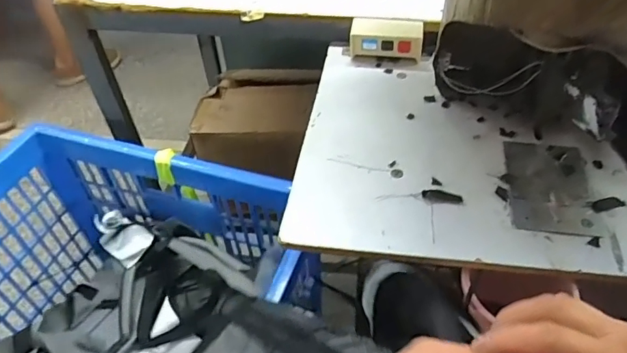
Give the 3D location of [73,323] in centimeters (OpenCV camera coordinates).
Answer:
(-49.4, 30.3, 103.6)

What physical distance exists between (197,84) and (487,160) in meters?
1.483

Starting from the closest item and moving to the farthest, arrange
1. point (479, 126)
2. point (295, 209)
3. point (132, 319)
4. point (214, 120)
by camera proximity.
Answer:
1. point (295, 209)
2. point (479, 126)
3. point (132, 319)
4. point (214, 120)

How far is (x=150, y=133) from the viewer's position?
1.688 metres

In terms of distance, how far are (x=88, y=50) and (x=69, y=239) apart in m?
0.444

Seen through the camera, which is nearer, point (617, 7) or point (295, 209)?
point (617, 7)

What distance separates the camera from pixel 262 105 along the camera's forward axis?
124.1 cm

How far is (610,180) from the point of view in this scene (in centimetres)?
55.2

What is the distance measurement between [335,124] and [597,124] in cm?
32.3

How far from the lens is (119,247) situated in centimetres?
104.2

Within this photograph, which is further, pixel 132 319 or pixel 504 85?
pixel 132 319

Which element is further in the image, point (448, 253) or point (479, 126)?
point (479, 126)

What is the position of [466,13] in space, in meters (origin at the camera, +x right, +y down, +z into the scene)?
(0.145, -0.154, 0.444)

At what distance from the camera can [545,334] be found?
0.868 feet

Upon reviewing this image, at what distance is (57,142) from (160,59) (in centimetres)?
126.1

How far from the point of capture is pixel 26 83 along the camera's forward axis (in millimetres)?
1824

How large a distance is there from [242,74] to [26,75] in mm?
941

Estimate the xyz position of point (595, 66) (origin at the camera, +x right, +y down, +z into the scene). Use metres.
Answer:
(0.274, -0.108, 0.451)

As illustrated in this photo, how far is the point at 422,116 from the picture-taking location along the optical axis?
2.109 feet

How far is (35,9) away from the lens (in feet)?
5.649

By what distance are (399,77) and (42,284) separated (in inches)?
34.67

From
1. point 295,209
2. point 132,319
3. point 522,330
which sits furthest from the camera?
point 132,319

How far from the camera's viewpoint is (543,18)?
389 mm
